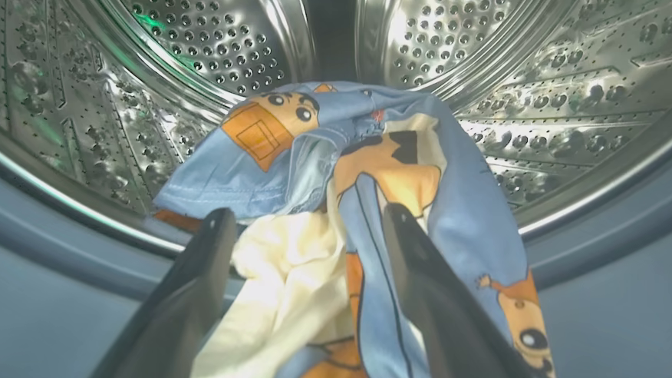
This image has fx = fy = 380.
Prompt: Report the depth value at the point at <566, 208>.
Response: around 15.7 centimeters

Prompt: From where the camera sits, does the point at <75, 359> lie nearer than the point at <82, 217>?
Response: yes

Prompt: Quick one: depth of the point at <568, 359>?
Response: around 13.0 centimeters

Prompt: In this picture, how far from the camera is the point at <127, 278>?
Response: around 14.4 centimeters

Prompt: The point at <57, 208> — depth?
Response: around 13.7 centimeters

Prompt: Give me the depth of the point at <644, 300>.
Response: around 12.5 centimeters

